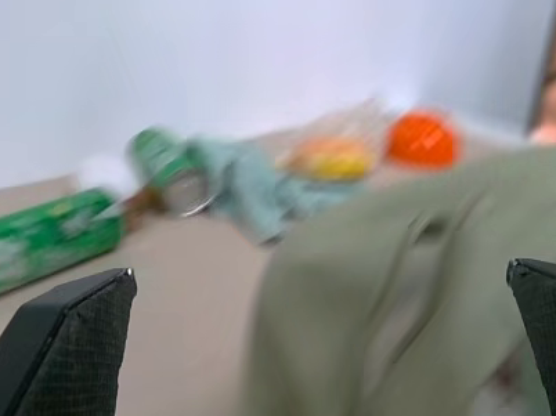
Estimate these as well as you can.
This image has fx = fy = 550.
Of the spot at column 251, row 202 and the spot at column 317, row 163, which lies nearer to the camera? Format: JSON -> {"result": "spot at column 251, row 202"}
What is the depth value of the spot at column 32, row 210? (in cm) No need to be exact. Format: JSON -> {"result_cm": 42}
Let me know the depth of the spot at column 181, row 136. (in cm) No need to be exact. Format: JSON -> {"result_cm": 73}
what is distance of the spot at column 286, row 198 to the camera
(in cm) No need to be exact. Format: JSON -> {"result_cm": 54}
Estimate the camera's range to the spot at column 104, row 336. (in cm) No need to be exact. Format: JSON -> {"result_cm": 9}
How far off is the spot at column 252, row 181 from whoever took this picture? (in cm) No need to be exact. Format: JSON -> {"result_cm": 55}
